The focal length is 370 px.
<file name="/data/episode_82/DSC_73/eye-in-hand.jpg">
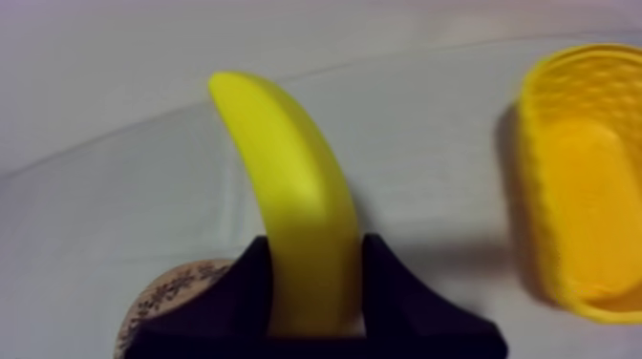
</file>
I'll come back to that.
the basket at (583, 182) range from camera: 30.9 cm
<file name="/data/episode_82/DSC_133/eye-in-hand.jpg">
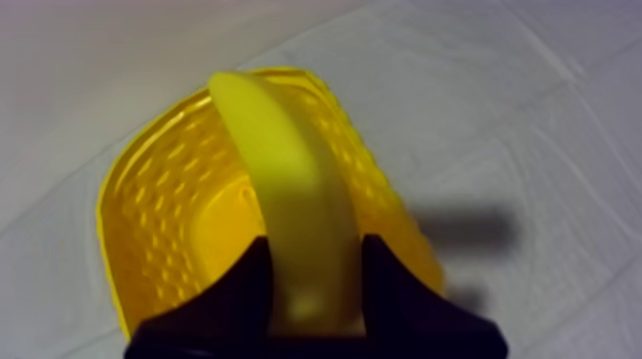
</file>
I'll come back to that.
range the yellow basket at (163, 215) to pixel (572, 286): 34.4 cm
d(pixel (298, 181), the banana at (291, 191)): 0.4 cm
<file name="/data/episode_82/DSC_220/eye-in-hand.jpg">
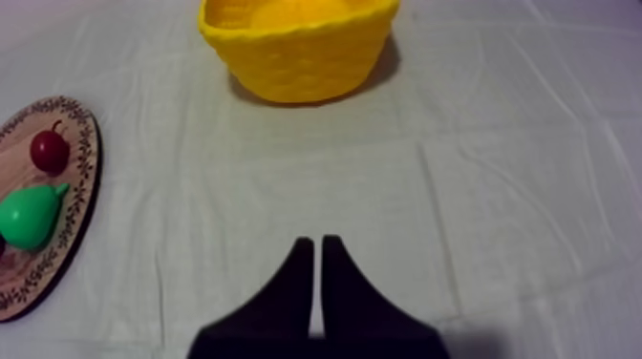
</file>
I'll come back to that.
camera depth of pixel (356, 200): 31.9 cm
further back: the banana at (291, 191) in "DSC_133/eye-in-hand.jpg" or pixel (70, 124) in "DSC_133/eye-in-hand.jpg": Pixel (70, 124) in "DSC_133/eye-in-hand.jpg"
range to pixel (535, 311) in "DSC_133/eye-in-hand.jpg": 25.3 cm
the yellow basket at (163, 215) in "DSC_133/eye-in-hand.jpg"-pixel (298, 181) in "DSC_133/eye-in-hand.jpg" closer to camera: Pixel (298, 181) in "DSC_133/eye-in-hand.jpg"
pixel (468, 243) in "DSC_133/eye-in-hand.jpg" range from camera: 28.4 cm
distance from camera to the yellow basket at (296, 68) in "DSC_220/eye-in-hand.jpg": 31.3 cm
